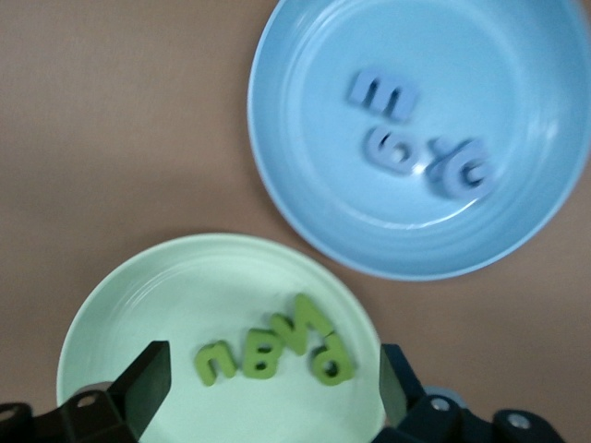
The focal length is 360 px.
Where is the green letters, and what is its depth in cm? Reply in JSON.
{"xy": [276, 349], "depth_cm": 22.7}
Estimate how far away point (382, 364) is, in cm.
14.3
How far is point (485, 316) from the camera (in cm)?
24.0
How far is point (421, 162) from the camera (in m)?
0.223
